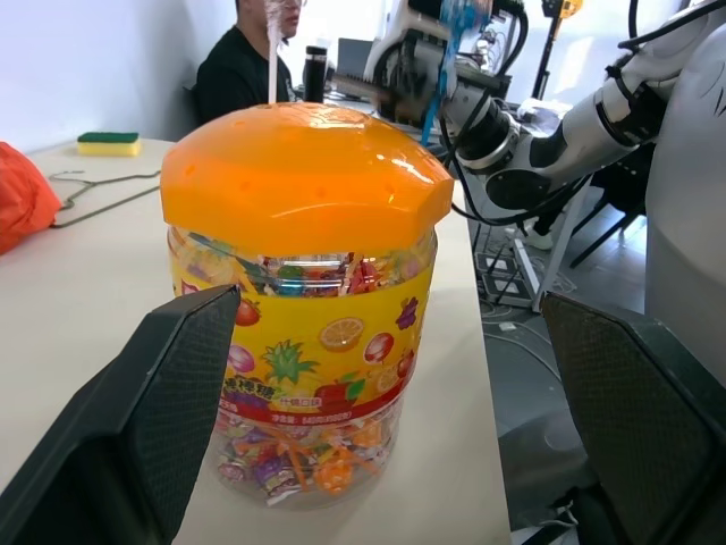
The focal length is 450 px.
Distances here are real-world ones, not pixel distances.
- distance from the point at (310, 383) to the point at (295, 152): 3.8 inches.
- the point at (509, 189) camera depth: 18.1 inches.
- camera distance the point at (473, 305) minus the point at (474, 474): 7.5 inches.
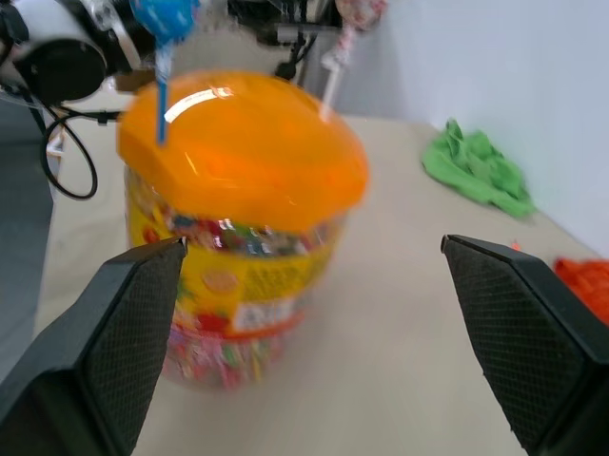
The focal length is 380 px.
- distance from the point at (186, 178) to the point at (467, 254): 4.8 inches.
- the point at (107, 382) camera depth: 2.4 inches.
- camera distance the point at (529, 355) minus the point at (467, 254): -0.9 inches.
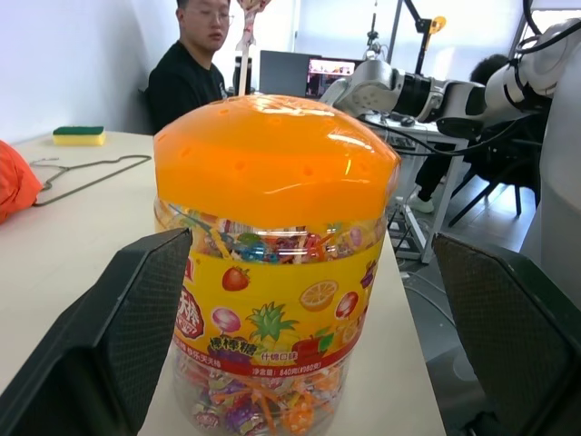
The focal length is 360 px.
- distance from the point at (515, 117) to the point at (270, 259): 16.8 inches.
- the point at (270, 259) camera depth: 5.9 inches.
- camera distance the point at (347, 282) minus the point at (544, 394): 4.3 inches.
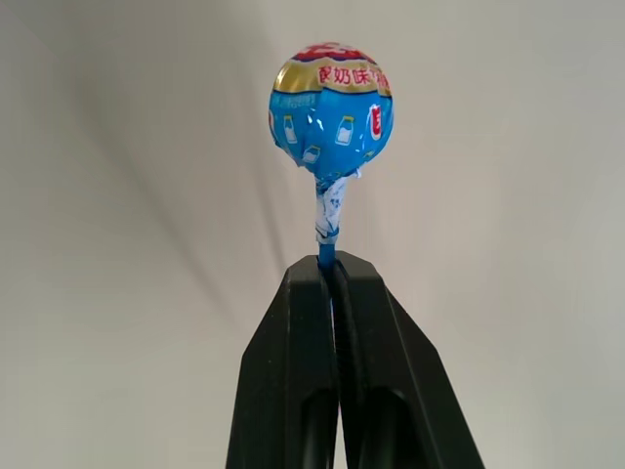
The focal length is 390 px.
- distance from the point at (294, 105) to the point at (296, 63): 0.4 inches.
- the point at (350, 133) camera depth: 3.3 inches.
